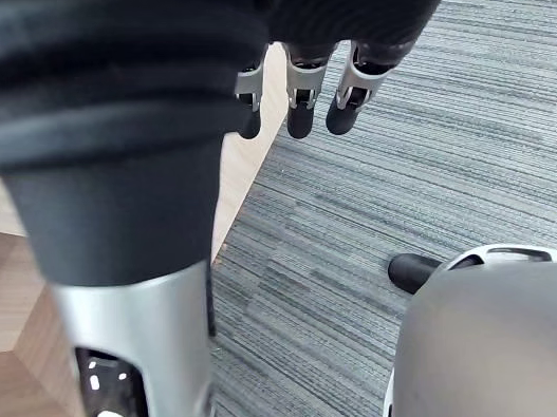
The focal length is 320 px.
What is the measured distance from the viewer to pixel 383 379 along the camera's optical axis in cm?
53.3

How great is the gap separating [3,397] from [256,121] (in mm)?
757

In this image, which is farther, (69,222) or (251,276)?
(251,276)

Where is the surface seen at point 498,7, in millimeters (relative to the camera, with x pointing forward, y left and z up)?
(616, -408, 374)

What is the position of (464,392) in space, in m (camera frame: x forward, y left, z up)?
(0.152, -0.085, -0.084)

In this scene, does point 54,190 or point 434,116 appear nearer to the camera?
point 54,190

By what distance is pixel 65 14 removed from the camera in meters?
0.04

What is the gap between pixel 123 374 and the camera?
58 mm

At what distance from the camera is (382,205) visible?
1.972ft

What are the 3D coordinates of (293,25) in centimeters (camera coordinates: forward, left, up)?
(7.2, -0.3, 4.1)

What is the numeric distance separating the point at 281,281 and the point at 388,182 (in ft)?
0.91

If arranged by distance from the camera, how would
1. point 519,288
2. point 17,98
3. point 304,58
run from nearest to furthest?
point 17,98
point 304,58
point 519,288

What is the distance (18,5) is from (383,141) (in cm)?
64.3

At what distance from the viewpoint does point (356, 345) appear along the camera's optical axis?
1.833 ft

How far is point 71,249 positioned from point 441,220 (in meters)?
0.60

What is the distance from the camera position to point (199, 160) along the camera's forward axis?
6.0 cm

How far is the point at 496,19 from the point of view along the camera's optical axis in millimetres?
612

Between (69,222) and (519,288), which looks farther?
(519,288)

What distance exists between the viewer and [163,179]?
0.06 m

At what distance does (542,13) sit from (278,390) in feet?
2.71

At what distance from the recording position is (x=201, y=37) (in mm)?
49

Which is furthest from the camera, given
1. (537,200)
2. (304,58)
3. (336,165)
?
(336,165)

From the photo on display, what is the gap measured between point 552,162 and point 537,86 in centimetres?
13.8
